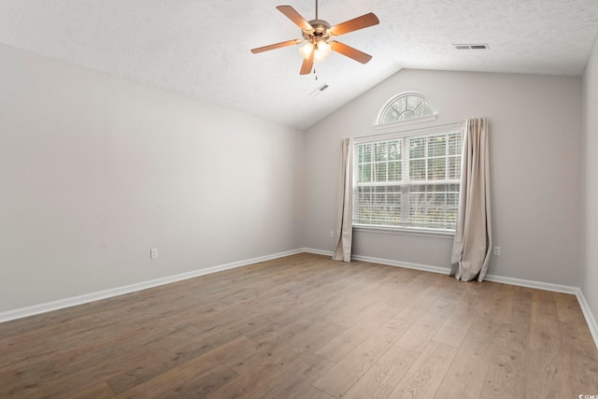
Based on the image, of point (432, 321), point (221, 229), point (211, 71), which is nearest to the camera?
point (432, 321)

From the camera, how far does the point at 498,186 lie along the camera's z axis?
3.88 metres

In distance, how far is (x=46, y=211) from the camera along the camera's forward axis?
114 inches

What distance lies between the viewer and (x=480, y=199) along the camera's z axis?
3941 mm

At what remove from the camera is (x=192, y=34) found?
118 inches

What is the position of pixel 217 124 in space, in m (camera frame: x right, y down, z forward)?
(-1.27, -1.16, 4.45)

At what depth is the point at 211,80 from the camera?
3852 millimetres

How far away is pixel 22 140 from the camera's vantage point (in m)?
2.76

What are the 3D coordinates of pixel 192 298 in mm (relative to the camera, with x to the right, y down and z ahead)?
(-1196, 1117, 3234)

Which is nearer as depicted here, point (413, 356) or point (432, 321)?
point (413, 356)

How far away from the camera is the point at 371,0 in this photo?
9.23ft

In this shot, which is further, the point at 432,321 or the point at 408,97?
the point at 408,97

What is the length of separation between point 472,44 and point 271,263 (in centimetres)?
414

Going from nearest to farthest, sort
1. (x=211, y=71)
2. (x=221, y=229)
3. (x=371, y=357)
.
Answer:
(x=371, y=357) < (x=211, y=71) < (x=221, y=229)

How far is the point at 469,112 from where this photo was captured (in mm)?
4113

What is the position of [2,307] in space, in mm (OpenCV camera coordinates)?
(-2729, 997, 2639)

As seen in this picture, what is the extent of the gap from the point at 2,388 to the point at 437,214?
4857mm

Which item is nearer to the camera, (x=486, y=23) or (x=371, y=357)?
(x=371, y=357)

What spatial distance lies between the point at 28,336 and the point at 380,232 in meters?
4.53

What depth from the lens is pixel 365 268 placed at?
4.60 m

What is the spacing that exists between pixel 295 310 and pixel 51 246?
256 centimetres

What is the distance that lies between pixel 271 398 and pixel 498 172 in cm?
394

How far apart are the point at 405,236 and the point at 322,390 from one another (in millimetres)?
3465
